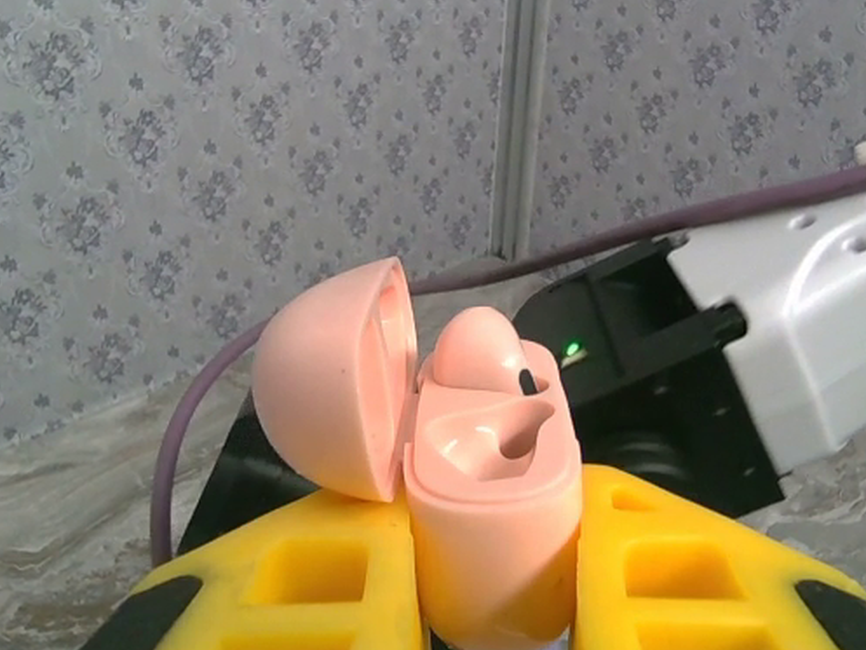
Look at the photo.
I'd like the distance from the camera to the lid. (Unit: centimetres) Roughly is fine. Answer: 7 cm
Verify: width of the pale pink earbud near (480, 351) > 2.3 cm? Yes or no? Answer: no
distance from camera to the pink charging case? (Unit: centimetres) Roughly is fine. Answer: 8 cm
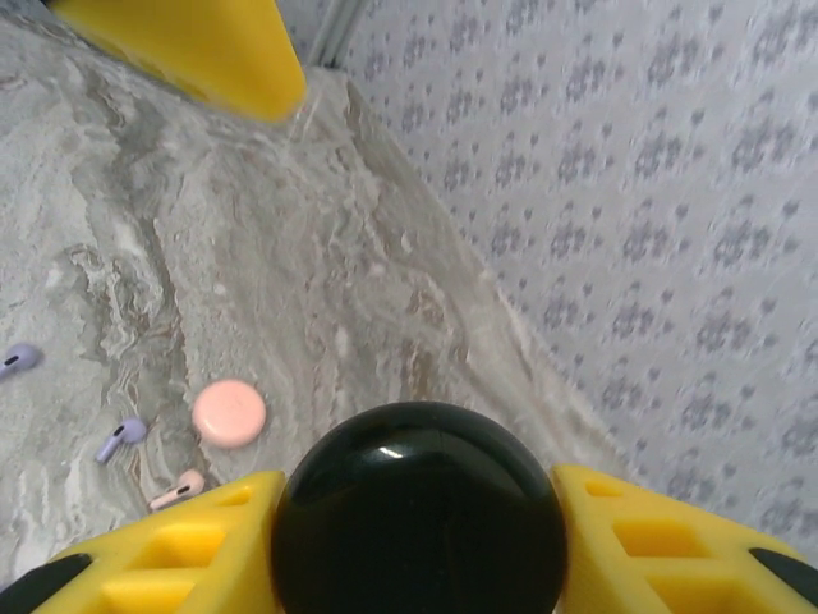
I'd like the distance from the camera to the pink earbud near (192, 482). (Unit: centimetres) Roughly is fine. Answer: 32 cm
Verify: width of the pink round disc > 2.2 cm? Yes or no? Answer: yes
distance from camera to the pink round disc? (Unit: centimetres) Roughly is fine. Answer: 34 cm
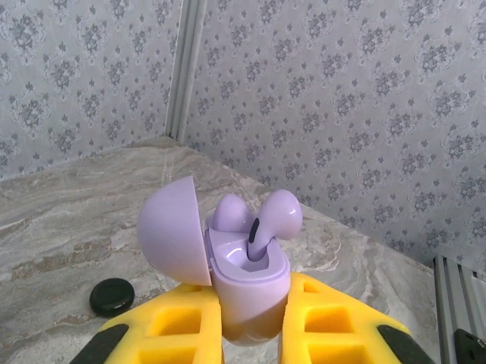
I'd like the distance from the camera to the black round disc. (Unit: centimetres) Roughly is fine. Answer: 34 cm
distance from camera to the lavender plastic charging case? (Unit: centimetres) Roughly is fine. Answer: 7 cm
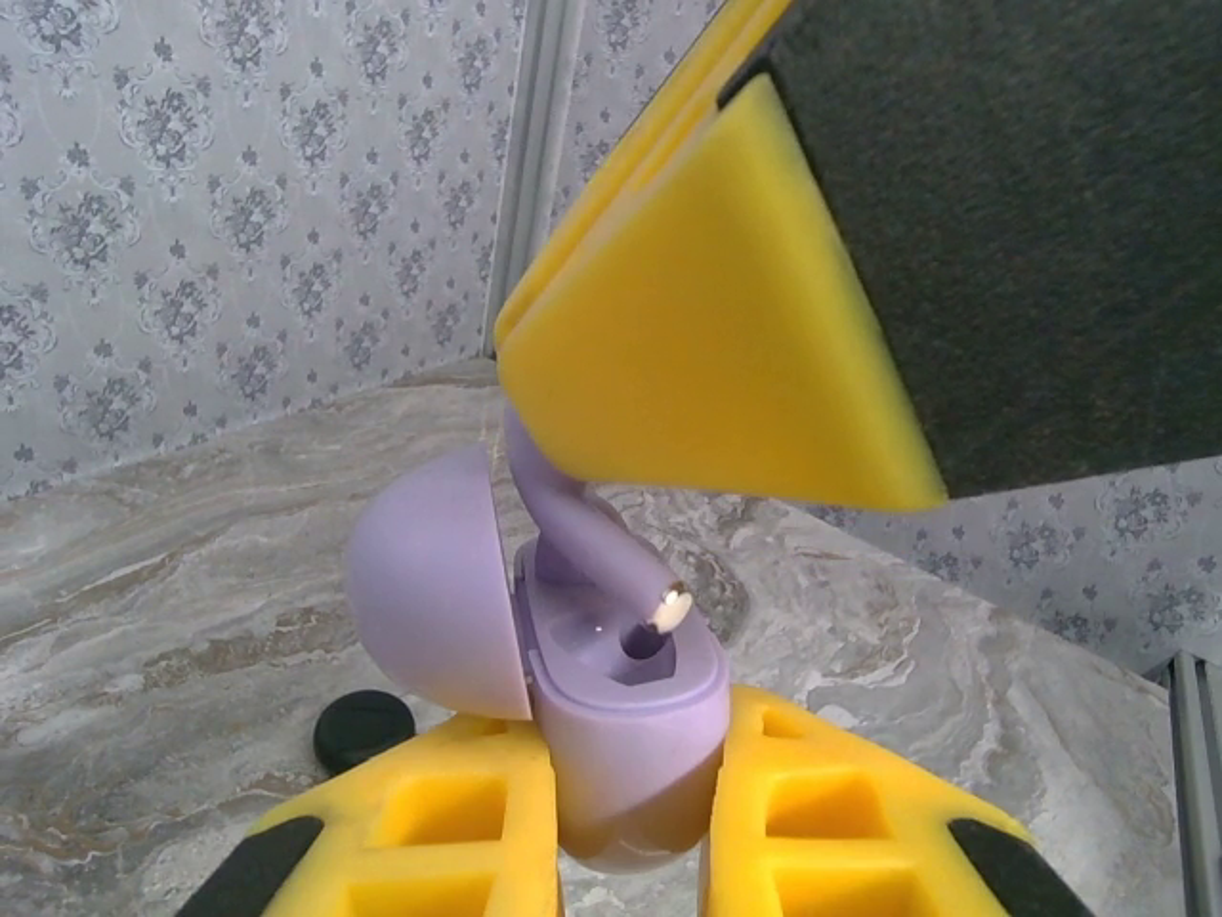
I'd like the distance from the camera to the glossy lavender charging case. (Unit: centimetres) Roughly is fine. Answer: 7 cm
distance from camera to the black disc? (Unit: centimetres) Roughly is fine. Answer: 37 cm
